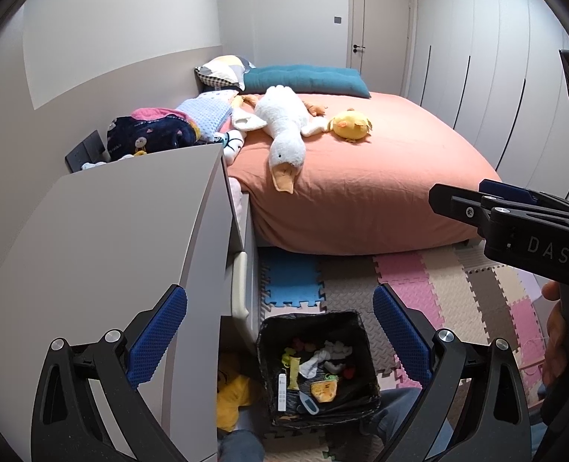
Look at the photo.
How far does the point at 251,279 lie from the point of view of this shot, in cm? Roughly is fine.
72 cm
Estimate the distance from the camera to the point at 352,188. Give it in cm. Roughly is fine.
82 cm
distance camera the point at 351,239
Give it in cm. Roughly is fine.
98 cm
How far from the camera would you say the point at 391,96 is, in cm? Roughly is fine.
179 cm
